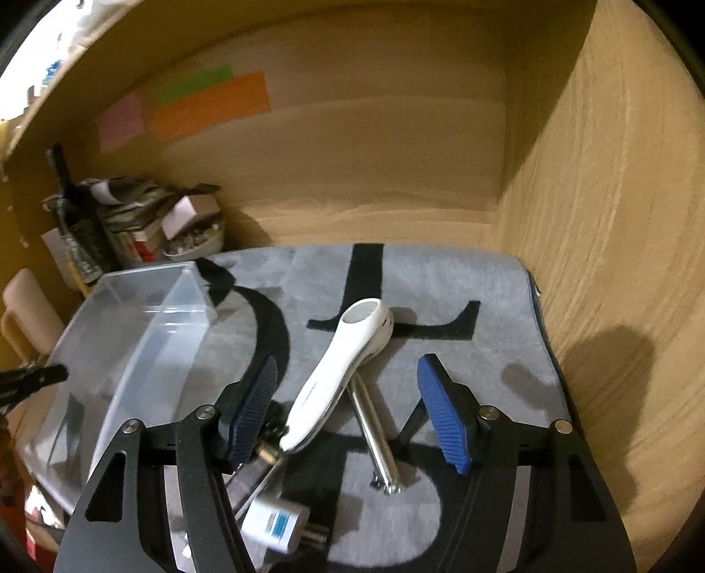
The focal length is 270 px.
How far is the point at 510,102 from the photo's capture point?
0.767 ft

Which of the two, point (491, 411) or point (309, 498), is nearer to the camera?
point (491, 411)

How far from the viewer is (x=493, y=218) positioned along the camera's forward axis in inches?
14.06

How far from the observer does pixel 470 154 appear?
1.003ft

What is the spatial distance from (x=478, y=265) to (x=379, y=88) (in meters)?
0.252

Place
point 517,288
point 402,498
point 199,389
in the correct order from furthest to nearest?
point 517,288, point 199,389, point 402,498

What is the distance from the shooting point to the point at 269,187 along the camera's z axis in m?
0.376

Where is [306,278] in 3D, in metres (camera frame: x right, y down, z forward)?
(-0.048, -0.018, 0.326)

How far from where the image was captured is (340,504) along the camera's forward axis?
140 mm

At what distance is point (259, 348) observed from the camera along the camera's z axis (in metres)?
0.252

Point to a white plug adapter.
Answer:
[275,524]

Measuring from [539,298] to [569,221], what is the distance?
0.307ft

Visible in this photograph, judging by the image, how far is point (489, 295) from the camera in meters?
0.264

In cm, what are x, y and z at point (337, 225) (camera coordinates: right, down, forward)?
(-1.2, -10.2, 40.5)

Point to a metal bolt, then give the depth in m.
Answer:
[374,436], 0.168 m

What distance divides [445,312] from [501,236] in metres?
0.174

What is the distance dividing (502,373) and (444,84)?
0.336 m

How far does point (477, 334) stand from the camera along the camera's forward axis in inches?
9.36

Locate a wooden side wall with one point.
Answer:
(595,264)

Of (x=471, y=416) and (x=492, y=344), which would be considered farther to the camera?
(x=492, y=344)

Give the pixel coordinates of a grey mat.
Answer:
[462, 282]
